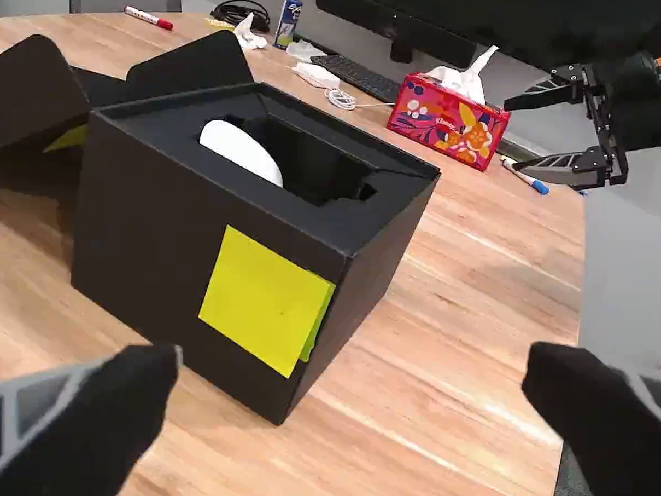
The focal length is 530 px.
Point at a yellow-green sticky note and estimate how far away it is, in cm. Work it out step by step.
Pixel: (262, 302)
Endpoints: (211, 275), (316, 334)
Size in the image = √((316 - 211)² + (334 - 275)²) = 120 px
True size ≈ 8.3 cm
Depth = focal length · true size / size in the image = 530 · 8.3 / 120 = 36.7 cm
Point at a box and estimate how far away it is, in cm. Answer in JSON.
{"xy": [432, 114], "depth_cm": 108.8}
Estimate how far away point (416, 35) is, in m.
1.418
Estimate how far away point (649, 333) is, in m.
1.572
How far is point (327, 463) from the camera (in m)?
0.361
